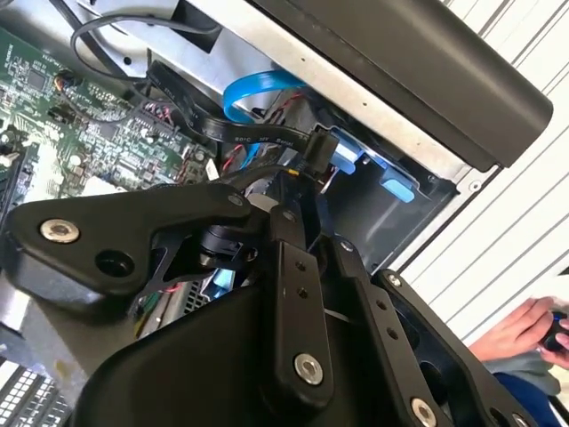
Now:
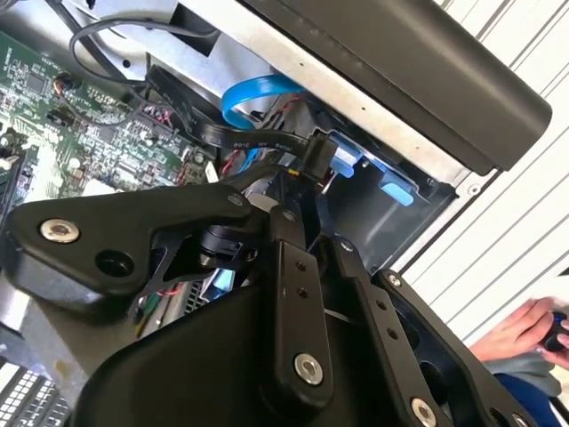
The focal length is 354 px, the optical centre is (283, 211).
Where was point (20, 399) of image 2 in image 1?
[20, 397]
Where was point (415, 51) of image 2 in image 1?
[417, 46]
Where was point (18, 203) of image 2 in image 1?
[18, 201]
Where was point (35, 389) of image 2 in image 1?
[35, 386]
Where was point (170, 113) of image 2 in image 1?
[171, 110]
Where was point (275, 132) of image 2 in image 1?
[276, 127]
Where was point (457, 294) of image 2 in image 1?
[457, 292]
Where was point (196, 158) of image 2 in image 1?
[197, 156]
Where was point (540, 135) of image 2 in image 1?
[541, 132]
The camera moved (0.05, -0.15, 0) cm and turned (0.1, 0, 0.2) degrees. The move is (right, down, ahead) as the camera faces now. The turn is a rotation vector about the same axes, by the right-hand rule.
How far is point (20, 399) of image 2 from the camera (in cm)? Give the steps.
In image 1: (20, 397)
Lens distortion: small
Without the rotation = (20, 397) rotated by (-0.1, 0, -0.2) degrees = (20, 399)
Shift in x = 20 - 20 = 0 px, too small to triangulate
Depth by eye: about 34.1 cm
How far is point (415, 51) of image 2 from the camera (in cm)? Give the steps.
In image 1: (417, 46)
Lens distortion: small
Without the rotation = (417, 46) rotated by (-0.1, 0, -0.2) degrees = (416, 46)
Shift in y = 46 - 51 = -5 px, too small to triangulate
Depth by eye: about 12.2 cm
